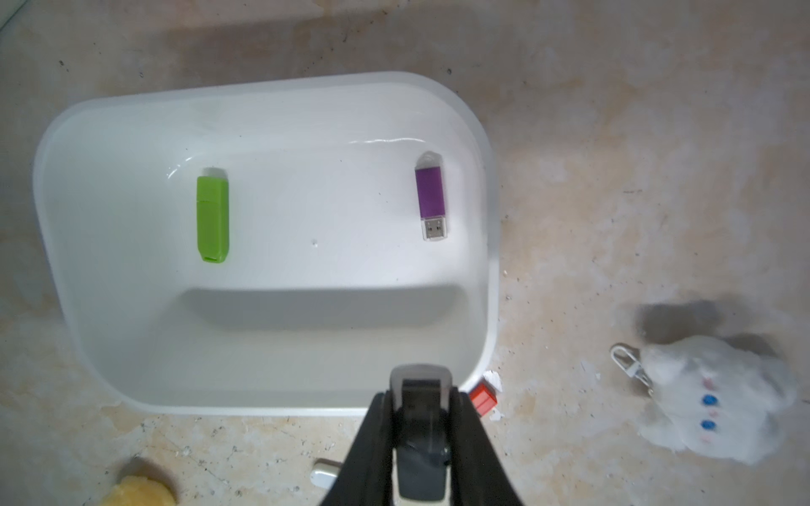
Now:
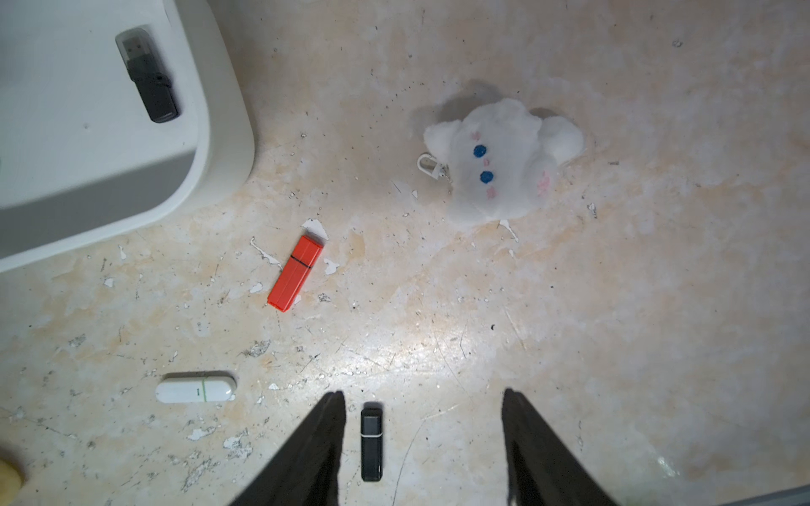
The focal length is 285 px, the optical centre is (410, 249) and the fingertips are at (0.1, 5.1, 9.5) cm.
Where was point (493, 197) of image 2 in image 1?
[707, 443]
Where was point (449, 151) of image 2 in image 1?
[672, 382]
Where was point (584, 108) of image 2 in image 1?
[797, 345]
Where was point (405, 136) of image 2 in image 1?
[606, 324]
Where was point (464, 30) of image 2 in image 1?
[700, 244]
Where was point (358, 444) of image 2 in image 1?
out of view
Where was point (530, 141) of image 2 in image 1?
[766, 410]
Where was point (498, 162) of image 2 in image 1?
[727, 420]
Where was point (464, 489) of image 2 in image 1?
out of view
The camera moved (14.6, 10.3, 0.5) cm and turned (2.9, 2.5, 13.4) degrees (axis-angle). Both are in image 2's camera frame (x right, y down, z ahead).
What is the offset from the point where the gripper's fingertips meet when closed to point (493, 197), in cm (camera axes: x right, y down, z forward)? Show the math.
In image 1: (707, 443)
Lens distortion: small
With the camera's turn undone = (707, 443) rotated by (-2.9, -2.5, -13.4) degrees = (727, 382)
Shift in x = 727 - 493 = 234 px
Pixels from centre = 727 - 410 = 317 px
Depth = (focal length * move right - pixels from centre * move ahead) / shift = (285 * 14.6 - 317 * 0.5) / 234 = (4161 - 158.5) / 234 = 4002.5 / 234 = 17.1 cm
Right of the camera: about 5.0 cm
Down from the camera: about -2.9 cm
Offset = (right, down, depth) - fingertips = (5.0, -2.9, 17.1) - (0.1, 5.1, 9.5) = (4.9, -8.0, 7.6) cm
Between the fingers? no
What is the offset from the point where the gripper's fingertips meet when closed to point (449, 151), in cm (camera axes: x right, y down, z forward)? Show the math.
In image 1: (672, 382)
Lens distortion: small
With the camera's turn undone = (672, 382) rotated by (-2.9, -2.5, -13.4) degrees = (679, 332)
Shift in x = 679 - 449 = 230 px
Pixels from centre = 679 - 410 = 269 px
Depth = (focal length * move right - pixels from centre * move ahead) / shift = (285 * 14.6 - 269 * 0.5) / 230 = (4161 - 134.5) / 230 = 4026.5 / 230 = 17.5 cm
Right of the camera: about 2.4 cm
Down from the camera: about -5.6 cm
Offset = (right, down, depth) - fingertips = (2.4, -5.6, 17.5) - (0.1, 5.1, 9.5) = (2.3, -10.7, 8.0) cm
Between the fingers? no
